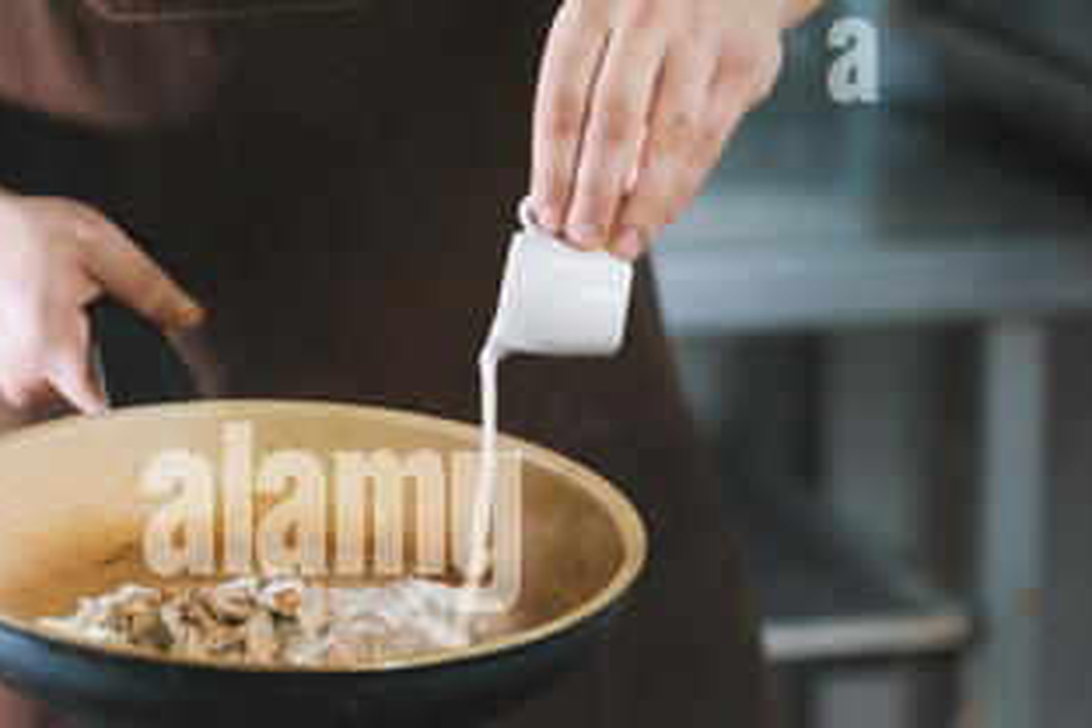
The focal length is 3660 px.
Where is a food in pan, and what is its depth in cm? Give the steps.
Position in the image: (285, 621)
Opposite edges: (40, 621), (505, 624)
Size in pixels = √((505 - 40)² + (624 - 621)²) = 465 px
Actual size ≈ 17.4 cm
Distance from the camera = focal length × actual size / size in pixels = 3660 × 17.4 / 465 = 137.0 cm
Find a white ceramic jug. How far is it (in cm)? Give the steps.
Position in the image: (558, 295)
Opposite edges: (505, 274), (624, 323)
Size in pixels = √((624 - 505)² + (323 - 274)²) = 129 px
Actual size ≈ 5.0 cm
Distance from the camera = focal length × actual size / size in pixels = 3660 × 5.0 / 129 = 141.9 cm
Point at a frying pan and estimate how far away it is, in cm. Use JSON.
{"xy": [96, 526], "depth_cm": 142.1}
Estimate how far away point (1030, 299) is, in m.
2.035
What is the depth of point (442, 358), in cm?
147.1
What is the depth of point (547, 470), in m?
1.438
